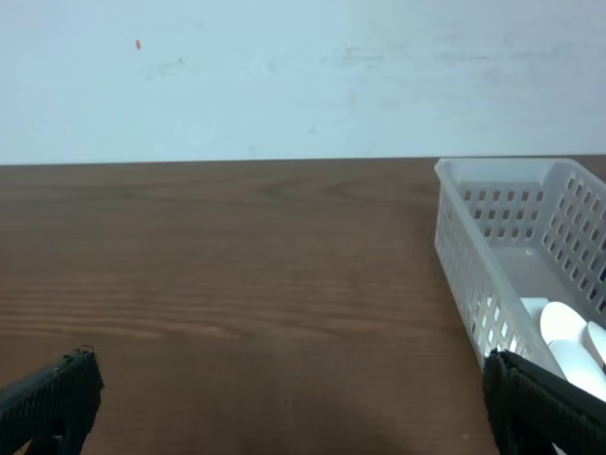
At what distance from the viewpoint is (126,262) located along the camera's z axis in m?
0.405

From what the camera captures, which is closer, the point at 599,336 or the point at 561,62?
the point at 599,336

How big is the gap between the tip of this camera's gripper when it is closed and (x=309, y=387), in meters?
0.205

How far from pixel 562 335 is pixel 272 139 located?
0.420m

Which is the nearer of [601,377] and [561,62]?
[601,377]

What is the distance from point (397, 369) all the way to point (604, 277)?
0.186 m

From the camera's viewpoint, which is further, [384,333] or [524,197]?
[524,197]

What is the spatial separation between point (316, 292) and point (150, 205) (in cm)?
25.6

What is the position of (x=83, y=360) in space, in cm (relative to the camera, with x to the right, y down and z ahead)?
(-4.9, 3.0, 8.9)

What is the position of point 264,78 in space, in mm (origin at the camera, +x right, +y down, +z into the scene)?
(-51, -196, 539)

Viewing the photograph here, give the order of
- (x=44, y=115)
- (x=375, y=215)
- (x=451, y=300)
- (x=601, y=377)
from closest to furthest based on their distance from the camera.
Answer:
(x=601, y=377) < (x=451, y=300) < (x=375, y=215) < (x=44, y=115)

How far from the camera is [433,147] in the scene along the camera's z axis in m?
0.601

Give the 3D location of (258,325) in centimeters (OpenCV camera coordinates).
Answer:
(-3.7, 8.0, 33.4)

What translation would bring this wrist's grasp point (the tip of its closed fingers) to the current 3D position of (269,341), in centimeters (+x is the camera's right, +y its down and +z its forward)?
(-2.2, 5.5, 22.4)

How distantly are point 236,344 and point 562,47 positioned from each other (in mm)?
541

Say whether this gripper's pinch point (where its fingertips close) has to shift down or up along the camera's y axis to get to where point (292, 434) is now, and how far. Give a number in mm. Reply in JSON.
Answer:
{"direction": "down", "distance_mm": 96}

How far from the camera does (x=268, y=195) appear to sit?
0.523m

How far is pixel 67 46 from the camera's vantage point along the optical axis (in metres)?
0.518

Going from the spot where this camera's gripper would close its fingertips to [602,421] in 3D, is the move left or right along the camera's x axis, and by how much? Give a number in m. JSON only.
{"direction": "right", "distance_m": 0.049}

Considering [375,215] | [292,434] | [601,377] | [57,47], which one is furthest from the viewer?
[57,47]

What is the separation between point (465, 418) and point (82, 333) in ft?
0.960

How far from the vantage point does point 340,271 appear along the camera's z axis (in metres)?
0.395

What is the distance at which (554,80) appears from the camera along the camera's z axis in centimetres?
55.3

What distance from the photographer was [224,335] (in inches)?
12.76

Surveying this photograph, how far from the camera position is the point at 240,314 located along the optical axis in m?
0.345

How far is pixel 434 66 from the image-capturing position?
53.7cm

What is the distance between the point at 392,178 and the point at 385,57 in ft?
0.511
